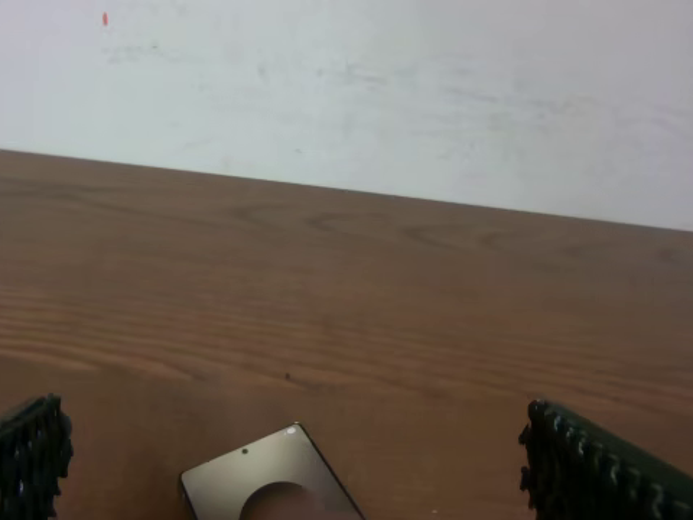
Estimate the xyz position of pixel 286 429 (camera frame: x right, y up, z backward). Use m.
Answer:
(-0.036, -0.100, -0.273)

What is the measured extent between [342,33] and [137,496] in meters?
0.489

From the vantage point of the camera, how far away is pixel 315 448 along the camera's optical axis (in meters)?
0.268

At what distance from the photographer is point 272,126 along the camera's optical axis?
0.569 metres

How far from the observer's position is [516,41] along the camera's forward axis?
55.7 cm

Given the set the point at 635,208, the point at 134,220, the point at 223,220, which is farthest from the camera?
the point at 635,208

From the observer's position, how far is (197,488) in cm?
23.2

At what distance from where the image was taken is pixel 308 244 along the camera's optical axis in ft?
1.582

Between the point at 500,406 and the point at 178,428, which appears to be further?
the point at 500,406

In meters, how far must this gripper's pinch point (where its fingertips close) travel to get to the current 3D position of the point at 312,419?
0.215

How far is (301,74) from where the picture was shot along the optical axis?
54.3cm

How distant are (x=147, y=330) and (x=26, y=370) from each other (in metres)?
0.081

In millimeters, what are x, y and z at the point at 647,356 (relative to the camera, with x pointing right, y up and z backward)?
(261, -84, -430)

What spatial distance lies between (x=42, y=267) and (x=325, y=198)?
32.4 cm

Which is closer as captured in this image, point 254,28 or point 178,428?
point 178,428

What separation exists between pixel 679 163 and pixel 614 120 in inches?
4.86

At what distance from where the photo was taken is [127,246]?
418 mm

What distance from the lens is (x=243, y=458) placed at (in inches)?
9.89

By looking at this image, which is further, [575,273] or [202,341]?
[575,273]

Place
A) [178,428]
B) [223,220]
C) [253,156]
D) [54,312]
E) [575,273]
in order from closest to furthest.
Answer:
[178,428] → [54,312] → [223,220] → [575,273] → [253,156]

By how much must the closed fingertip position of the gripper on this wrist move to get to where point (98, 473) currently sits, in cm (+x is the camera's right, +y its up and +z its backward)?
(-12.3, -8.0, -14.3)

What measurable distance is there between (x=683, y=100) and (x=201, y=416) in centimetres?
67.6

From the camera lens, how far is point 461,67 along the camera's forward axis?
1.847 feet

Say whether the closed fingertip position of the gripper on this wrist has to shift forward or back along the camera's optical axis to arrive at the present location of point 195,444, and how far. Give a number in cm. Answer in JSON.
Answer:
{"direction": "forward", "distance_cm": 17.1}

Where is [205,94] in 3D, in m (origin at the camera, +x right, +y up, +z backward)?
(-0.166, 0.195, -0.539)

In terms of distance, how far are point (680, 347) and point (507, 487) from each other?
0.272 m

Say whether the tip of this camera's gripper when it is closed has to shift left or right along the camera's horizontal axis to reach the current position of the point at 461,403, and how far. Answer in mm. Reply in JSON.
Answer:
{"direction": "right", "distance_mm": 89}
